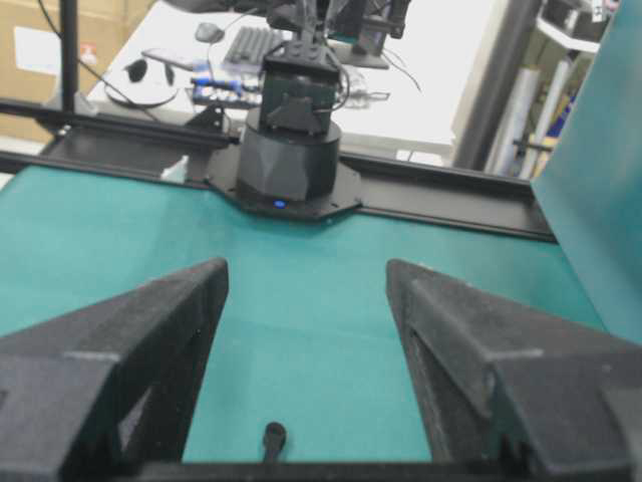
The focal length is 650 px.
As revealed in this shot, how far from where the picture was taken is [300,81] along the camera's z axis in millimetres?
760

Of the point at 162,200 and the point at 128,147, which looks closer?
the point at 162,200

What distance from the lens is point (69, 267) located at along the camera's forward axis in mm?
634

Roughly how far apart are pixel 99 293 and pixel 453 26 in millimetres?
2521

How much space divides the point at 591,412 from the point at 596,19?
8.588ft

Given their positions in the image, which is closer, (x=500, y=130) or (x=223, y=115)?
(x=223, y=115)

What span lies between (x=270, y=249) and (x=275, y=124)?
161 millimetres

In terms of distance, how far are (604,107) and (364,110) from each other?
22.97 inches

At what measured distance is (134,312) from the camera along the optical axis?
9.8 centimetres

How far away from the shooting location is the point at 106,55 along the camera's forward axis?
7.614 ft

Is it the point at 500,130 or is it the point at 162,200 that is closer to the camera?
the point at 162,200

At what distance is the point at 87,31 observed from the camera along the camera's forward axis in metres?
2.262

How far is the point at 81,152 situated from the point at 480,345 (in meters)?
0.850

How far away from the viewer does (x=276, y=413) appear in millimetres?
524

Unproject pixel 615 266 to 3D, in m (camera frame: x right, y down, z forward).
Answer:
(0.339, 0.018, 0.745)

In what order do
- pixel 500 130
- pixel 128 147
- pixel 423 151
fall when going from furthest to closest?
pixel 500 130, pixel 423 151, pixel 128 147

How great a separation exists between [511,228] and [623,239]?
0.163 metres

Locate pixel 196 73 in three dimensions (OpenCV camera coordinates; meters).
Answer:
(-0.246, -0.356, 1.315)

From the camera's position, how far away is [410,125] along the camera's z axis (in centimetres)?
133.9

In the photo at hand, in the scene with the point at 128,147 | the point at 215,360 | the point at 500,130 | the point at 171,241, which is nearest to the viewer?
the point at 215,360

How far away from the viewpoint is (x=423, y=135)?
1.301 meters

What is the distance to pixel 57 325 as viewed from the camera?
0.090 metres

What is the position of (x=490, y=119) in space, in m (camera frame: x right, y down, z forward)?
(0.765, -0.583, 2.910)
